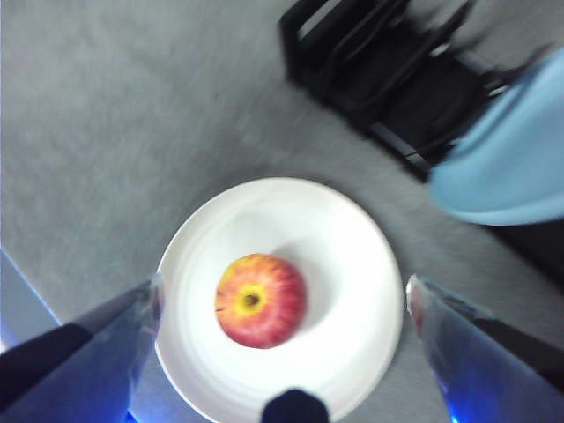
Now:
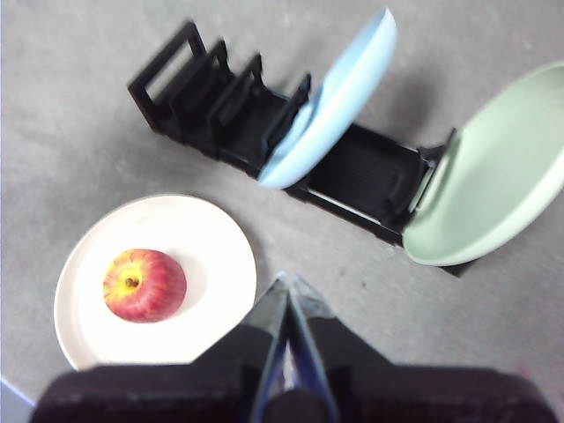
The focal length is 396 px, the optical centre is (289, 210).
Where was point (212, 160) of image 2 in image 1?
[359, 136]
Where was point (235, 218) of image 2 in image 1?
[380, 224]
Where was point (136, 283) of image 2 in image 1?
[257, 301]
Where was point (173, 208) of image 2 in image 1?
[304, 197]
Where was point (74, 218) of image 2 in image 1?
[181, 178]
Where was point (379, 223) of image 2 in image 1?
out of view
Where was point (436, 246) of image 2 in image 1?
out of view
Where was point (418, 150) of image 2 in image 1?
out of view
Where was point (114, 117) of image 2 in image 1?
[241, 52]
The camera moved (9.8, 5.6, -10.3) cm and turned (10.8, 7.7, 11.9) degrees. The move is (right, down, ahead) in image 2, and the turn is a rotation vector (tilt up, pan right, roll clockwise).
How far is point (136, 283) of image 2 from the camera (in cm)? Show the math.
Match in image 1: (257, 301)
Lens distortion: small
Without the rotation = (257, 301) rotated by (-10.8, -7.7, -11.9) degrees = (228, 397)
Parallax in y = 397 − 283 = 114 px
Pixels from centre = 397 − 210 = 187 px
Depth = (focal length × move down − pixels from centre × move ahead) / parallax = (396 × 5.6 − 187 × (-10.3)) / 114 = (2217.6 − (-1926.1)) / 114 = 4143.7 / 114 = 36.3 cm
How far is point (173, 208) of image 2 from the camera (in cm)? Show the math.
Match in image 1: (304, 197)
Lens distortion: small
Without the rotation = (304, 197) rotated by (-10.8, -7.7, -11.9) degrees = (256, 275)
Parallax in x = 256 − 173 = 83 px
Pixels from centre = 256 − 289 = -33 px
Depth = (focal length × move right − pixels from centre × move ahead) / parallax = (396 × 9.8 − (-33) × (-10.3)) / 83 = (3880.8 − 339.9) / 83 = 3540.9 / 83 = 42.7 cm
